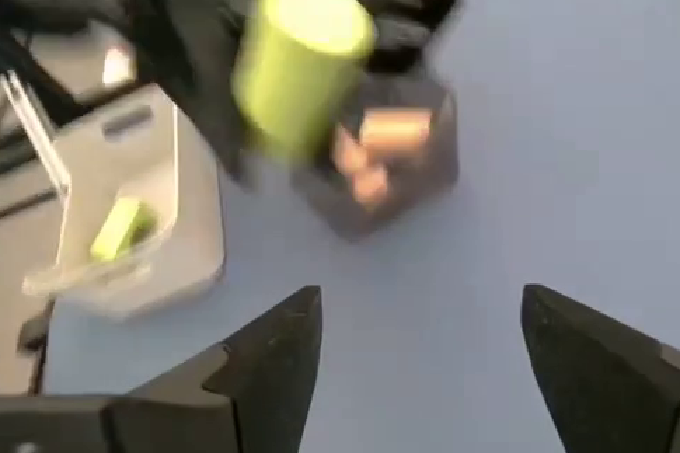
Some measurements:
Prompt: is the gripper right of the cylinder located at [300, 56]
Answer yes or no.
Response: yes

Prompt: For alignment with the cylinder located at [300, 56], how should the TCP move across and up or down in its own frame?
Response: 3.2 cm to the left, 5.5 cm up

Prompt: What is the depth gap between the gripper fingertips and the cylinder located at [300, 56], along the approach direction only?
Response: 4.2 cm

